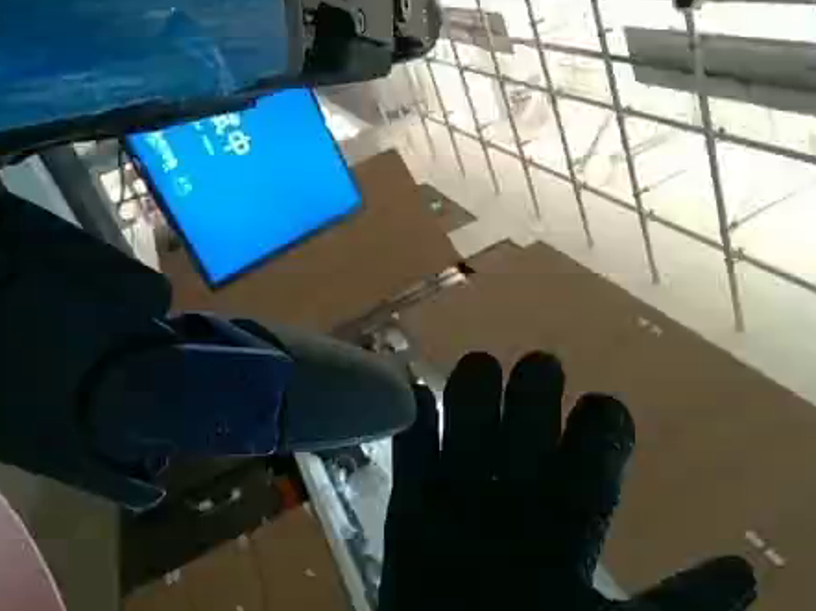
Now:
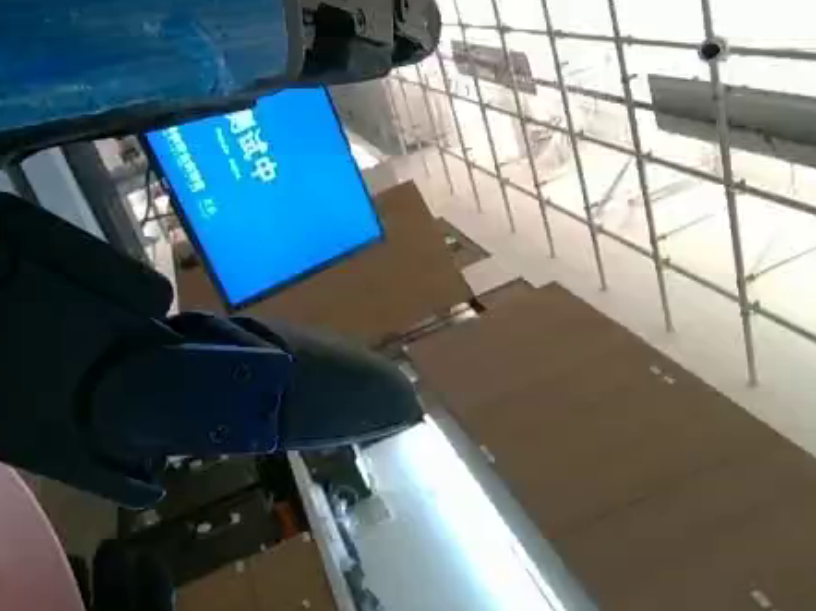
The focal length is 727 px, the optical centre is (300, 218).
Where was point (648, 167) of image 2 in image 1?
[629, 120]
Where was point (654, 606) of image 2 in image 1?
[651, 553]
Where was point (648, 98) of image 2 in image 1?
[625, 51]
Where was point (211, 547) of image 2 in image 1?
[214, 523]
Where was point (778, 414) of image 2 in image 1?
[765, 358]
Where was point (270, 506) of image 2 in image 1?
[269, 480]
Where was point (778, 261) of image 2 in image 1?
[760, 207]
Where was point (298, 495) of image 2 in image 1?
[297, 468]
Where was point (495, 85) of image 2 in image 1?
[472, 47]
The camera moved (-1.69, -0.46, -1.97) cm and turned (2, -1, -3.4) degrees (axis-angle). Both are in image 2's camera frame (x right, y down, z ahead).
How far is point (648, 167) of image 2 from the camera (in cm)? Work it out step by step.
Same point in image 1: (629, 120)
Lens distortion: small
With the camera's turn undone = (629, 120) rotated by (-2, 1, 3.4) degrees = (648, 165)
Parallax in y = 165 - 167 = -2 px, too small to triangulate
Estimated depth ≈ 366.9 cm
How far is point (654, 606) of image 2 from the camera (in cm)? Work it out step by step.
Same point in image 1: (651, 553)
Lens distortion: small
With the camera's turn undone = (651, 553) rotated by (-2, 1, 3.4) degrees = (651, 609)
Parallax in x = 651 - 654 = -3 px, too small to triangulate
Estimated depth ≈ 204.4 cm
